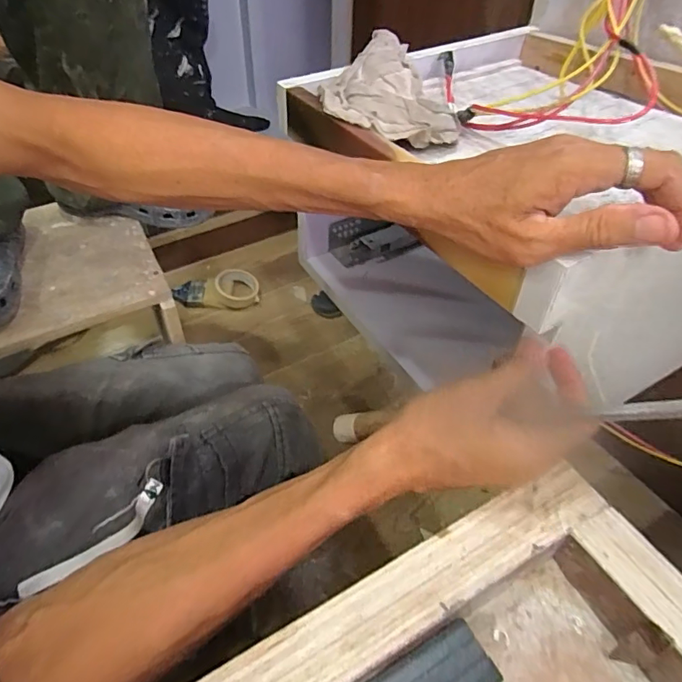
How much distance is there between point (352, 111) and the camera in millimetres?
393

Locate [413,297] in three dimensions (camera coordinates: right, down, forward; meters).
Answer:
(0.082, -0.060, 0.586)

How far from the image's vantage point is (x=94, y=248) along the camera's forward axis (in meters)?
0.623

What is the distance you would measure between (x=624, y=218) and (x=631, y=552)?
0.193 metres

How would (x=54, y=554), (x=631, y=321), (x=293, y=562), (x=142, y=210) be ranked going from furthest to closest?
1. (x=142, y=210)
2. (x=631, y=321)
3. (x=54, y=554)
4. (x=293, y=562)

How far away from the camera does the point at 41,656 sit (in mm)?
278

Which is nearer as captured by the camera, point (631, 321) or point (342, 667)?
point (342, 667)

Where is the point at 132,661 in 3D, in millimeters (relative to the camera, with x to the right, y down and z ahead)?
(-117, 170, 284)

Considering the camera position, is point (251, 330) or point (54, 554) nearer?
point (54, 554)

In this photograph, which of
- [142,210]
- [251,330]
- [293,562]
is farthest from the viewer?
[251,330]

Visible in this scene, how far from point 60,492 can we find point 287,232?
87.9 cm

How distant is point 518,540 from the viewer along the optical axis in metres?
0.323

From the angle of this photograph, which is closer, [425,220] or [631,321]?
[425,220]

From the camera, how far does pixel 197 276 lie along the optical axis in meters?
1.048

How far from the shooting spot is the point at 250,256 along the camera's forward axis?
1111mm

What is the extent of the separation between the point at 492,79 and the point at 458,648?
0.546m

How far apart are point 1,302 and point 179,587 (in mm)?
400

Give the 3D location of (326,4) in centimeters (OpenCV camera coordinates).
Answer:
(-4.9, -116.5, 147.8)

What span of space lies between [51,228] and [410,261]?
0.518 meters

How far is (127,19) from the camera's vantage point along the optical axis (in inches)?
17.98

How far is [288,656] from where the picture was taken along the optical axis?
10.90 inches

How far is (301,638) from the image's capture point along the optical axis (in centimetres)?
28.2

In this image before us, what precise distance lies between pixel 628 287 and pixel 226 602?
1.039 ft
